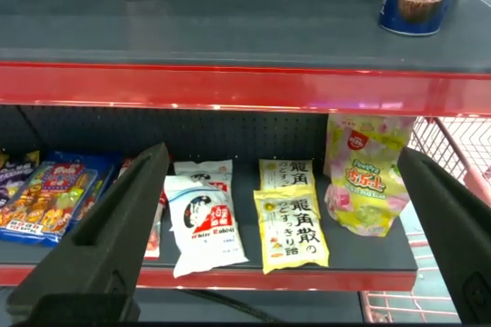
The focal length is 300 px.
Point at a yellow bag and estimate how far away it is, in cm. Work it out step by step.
Pixel: (295, 248)
Opposite edges: (260, 232), (319, 225)
Apparent span = √((319 - 260)² + (232 - 225)²) = 59 px
Actual span ≈ 10.5 cm
Distance from the camera = focal length · actual span / apparent span = 300 · 10.5 / 59 = 53.4 cm
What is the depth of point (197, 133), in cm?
60.7
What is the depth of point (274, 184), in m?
0.590
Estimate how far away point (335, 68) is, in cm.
23.9
